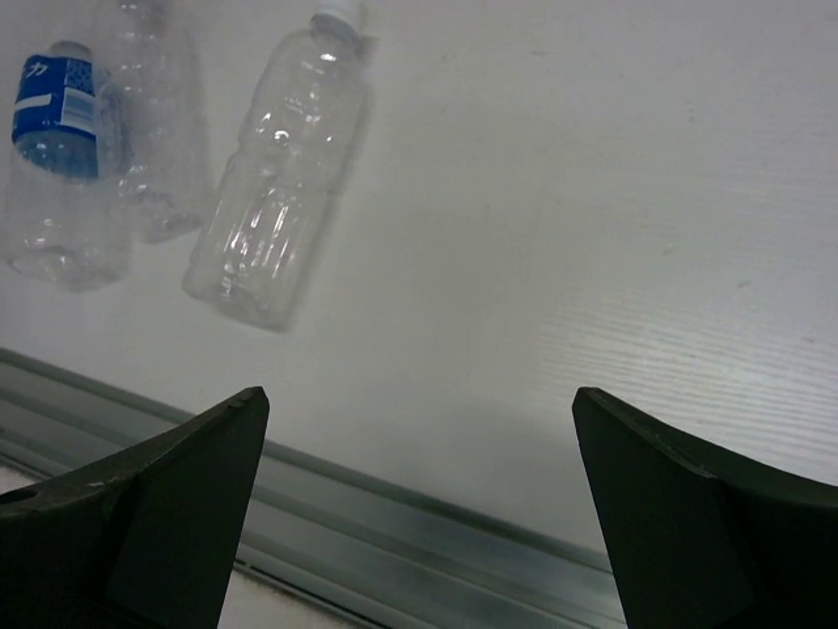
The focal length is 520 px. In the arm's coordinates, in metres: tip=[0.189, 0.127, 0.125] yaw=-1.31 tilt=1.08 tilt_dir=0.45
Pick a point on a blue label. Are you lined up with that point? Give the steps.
Blue label: pixel (56, 98)
Going straight down, the gripper lands at: (508, 410)
Gap right in the picture ≈ -0.301 m
Gap up in the picture ≈ 0.221 m
Picture right, in the arm's axes = (cos(yaw), sin(yaw)) = (cos(-1.31), sin(-1.31)) = (0.258, -0.966)
Picture up, in the arm's axes = (-sin(yaw), cos(yaw)) = (0.966, 0.258)
Move = gap right × picture right + gap up × picture up = -0.301 × (0.258, -0.966) + 0.221 × (0.966, 0.258) = (0.136, 0.348) m
Target = tip + move = (0.189, 0.127) + (0.136, 0.348) = (0.325, 0.475) m
Distance to move = √(0.136² + 0.348²) = 0.374 m
Lined up (within 0.02 m)? 0.374 ≥ 0.02, so no
